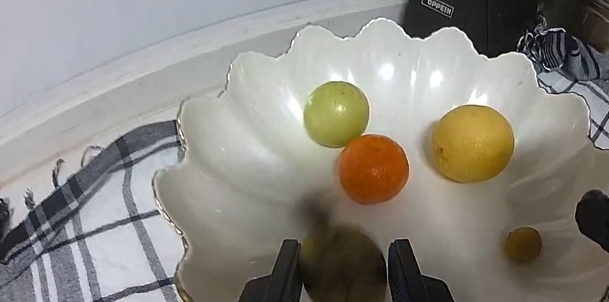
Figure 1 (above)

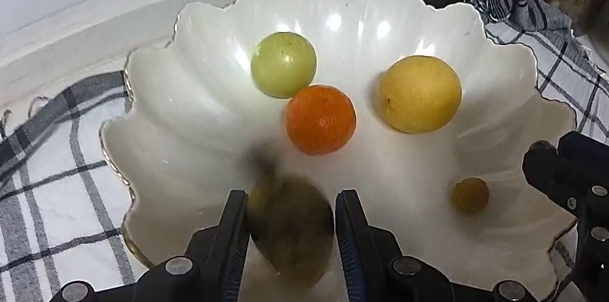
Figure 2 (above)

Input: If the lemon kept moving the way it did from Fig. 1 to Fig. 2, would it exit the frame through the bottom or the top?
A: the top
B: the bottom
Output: A
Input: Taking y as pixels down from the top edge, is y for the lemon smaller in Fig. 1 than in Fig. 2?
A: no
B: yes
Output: A
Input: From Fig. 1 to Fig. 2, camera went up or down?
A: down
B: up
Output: A
